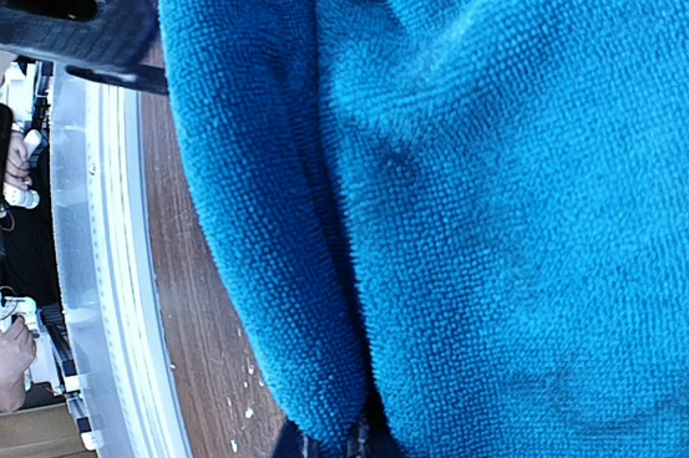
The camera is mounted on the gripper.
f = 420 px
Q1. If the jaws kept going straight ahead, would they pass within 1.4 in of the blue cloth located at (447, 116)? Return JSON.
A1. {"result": false}

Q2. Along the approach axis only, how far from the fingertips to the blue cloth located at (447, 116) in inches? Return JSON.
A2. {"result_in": 0.4}

